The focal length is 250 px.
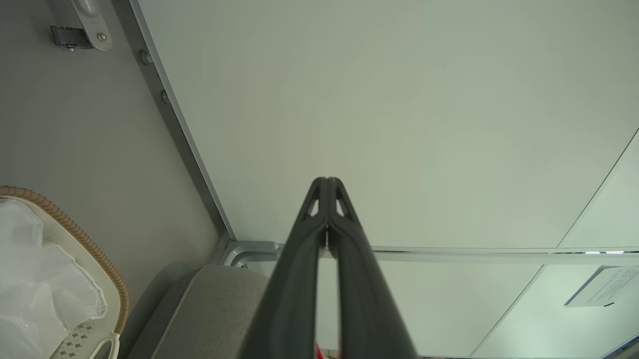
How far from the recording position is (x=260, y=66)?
53.2 centimetres

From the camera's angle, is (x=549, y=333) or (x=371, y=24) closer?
(x=371, y=24)

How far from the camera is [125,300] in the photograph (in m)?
0.38

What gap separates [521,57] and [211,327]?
0.85m

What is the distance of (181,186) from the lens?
724 millimetres

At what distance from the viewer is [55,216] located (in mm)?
281

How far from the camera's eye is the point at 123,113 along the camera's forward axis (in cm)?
53.5

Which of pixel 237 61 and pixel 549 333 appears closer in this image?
pixel 237 61

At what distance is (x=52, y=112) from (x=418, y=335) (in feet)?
4.99

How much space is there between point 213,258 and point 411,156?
0.77 m

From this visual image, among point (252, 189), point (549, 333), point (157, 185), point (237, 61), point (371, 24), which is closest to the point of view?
point (371, 24)

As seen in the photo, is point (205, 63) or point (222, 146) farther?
point (222, 146)

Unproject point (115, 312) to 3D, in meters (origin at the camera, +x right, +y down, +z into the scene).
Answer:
(-0.329, 0.226, 0.372)

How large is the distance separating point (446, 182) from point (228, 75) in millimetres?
611

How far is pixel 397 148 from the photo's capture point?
24.18 inches

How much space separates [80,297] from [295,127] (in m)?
0.51

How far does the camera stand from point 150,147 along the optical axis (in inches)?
23.98

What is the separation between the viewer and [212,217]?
887mm

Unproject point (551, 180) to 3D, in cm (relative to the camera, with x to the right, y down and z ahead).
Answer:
(59.8, 2.1, 60.8)

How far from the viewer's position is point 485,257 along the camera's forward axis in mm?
782

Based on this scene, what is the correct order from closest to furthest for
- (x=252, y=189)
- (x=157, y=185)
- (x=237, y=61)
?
(x=237, y=61), (x=157, y=185), (x=252, y=189)

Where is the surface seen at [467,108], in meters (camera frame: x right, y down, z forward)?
(0.324, -0.141, 0.532)

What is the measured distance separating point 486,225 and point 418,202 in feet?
0.76
